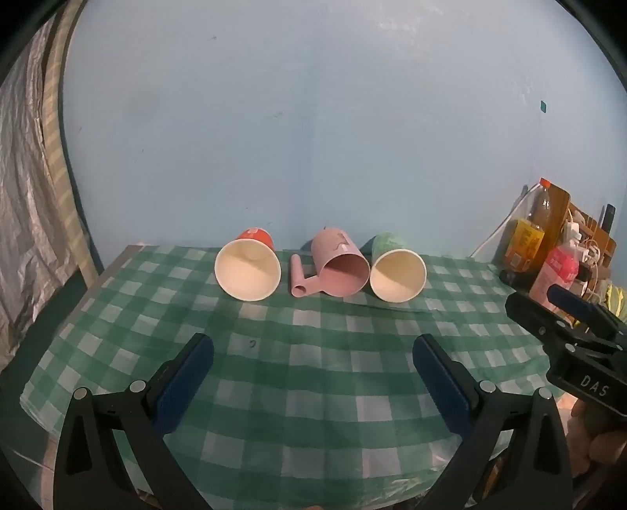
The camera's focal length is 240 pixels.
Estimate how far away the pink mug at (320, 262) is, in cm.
37.8
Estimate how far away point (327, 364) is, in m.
0.247
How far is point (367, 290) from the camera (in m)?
0.371
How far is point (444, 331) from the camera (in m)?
0.303
